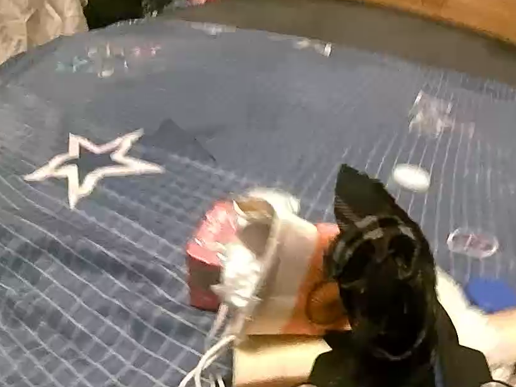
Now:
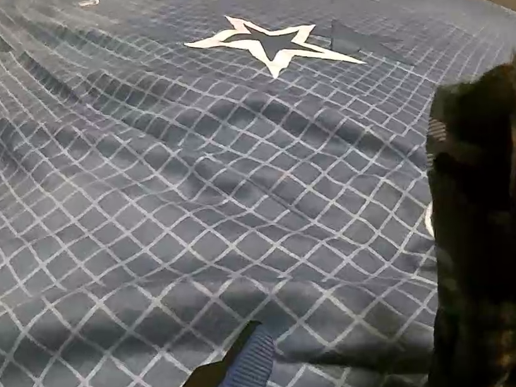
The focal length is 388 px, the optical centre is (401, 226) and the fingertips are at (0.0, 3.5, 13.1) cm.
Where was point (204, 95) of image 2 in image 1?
[16, 236]
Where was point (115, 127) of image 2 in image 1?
out of view
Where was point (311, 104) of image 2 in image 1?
[86, 234]
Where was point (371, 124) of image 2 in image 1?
[128, 245]
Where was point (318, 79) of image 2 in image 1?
[106, 202]
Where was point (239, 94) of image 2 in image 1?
[39, 231]
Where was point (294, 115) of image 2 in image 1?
[65, 249]
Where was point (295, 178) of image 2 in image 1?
[58, 307]
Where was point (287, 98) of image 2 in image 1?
[71, 230]
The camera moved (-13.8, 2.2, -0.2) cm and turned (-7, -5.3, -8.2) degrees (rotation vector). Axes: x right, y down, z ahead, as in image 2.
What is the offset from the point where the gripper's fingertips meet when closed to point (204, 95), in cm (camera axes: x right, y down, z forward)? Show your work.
Match in image 1: (16, 236)
Lens distortion: too large to triangulate
Depth by eye ≈ 19.7 cm
Right of the camera ≈ -11.5 cm
Down from the camera ≈ -7.7 cm
From the fingertips = (right, down, depth) - fingertips = (-11.5, -7.7, 19.7) - (0.0, 3.5, 13.1) = (-11.5, -11.2, 6.6) cm
Between the fingers? no
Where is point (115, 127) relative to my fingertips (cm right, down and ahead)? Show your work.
Match in image 1: out of view, so can't triangulate
Depth by eye ≈ 16.5 cm
Right of the camera ≈ -15.7 cm
Down from the camera ≈ -5.4 cm
From the fingertips = (right, down, depth) - fingertips = (-15.7, -5.4, 16.5) - (0.0, 3.5, 13.1) = (-15.7, -8.9, 3.4) cm
Between the fingers? no
